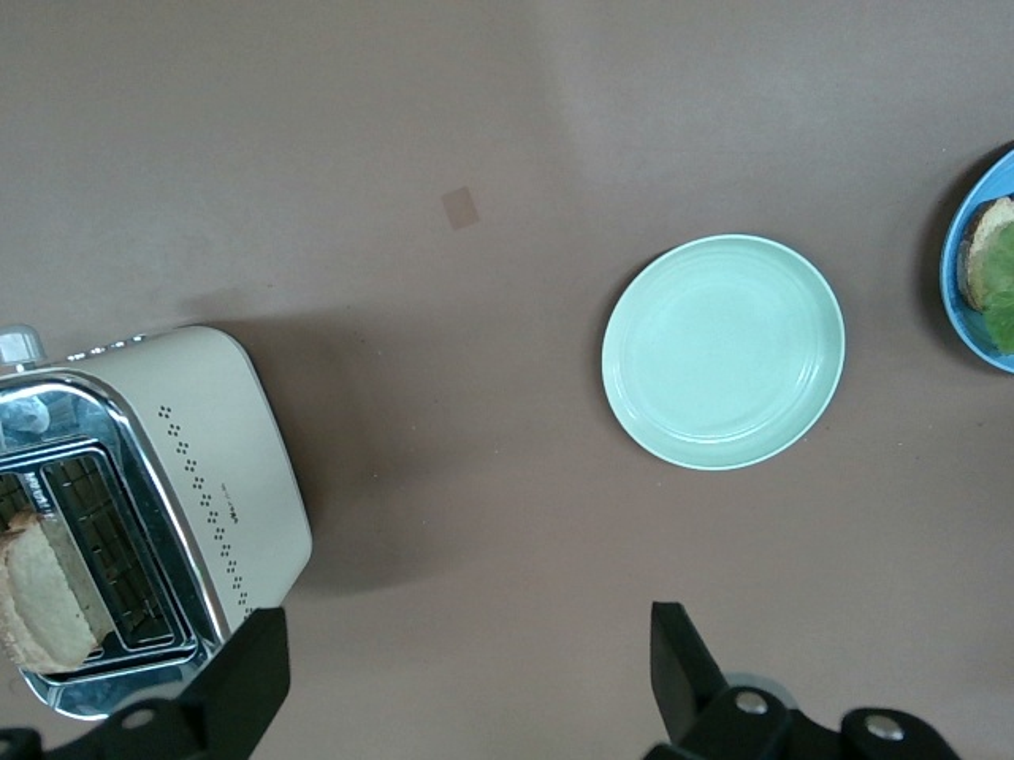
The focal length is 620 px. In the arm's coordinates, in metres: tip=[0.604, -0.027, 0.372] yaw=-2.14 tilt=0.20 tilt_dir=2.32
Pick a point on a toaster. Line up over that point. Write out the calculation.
Toaster: pixel (143, 444)
Where the gripper would land: (521, 336)
Error right in the picture ≈ -0.228 m
Error up in the picture ≈ -0.028 m
Picture right, in the arm's axes = (cos(yaw), sin(yaw)) = (cos(-2.14), sin(-2.14)) = (-0.539, -0.842)
Picture up, in the arm's axes = (-sin(yaw), cos(yaw)) = (0.842, -0.539)
Move = error right · picture right + error up · picture up = -0.228 · (-0.539, -0.842) + (-0.028) · (0.842, -0.539) = (0.099, 0.207) m
Target = tip + move = (0.604, -0.027) + (0.099, 0.207) = (0.703, 0.180) m
Length of the move = √(0.099² + 0.207²) = 0.229 m
Lined up before the move (within 0.02 m)? 0.229 ≥ 0.02, so no
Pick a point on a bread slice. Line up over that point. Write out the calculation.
Bread slice: pixel (54, 618)
Where the gripper would land: (521, 336)
Error right in the picture ≈ -0.287 m
Error up in the picture ≈ -0.132 m
Picture right, in the arm's axes = (cos(yaw), sin(yaw)) = (cos(-2.14), sin(-2.14)) = (-0.539, -0.842)
Picture up, in the arm's axes = (-sin(yaw), cos(yaw)) = (0.842, -0.539)
Move = error right · picture right + error up · picture up = -0.287 · (-0.539, -0.842) + (-0.132) · (0.842, -0.539) = (0.044, 0.313) m
Target = tip + move = (0.604, -0.027) + (0.044, 0.313) = (0.648, 0.286) m
Length of the move = √(0.044² + 0.313²) = 0.316 m
Lined up before the move (within 0.02 m)? 0.316 ≥ 0.02, so no
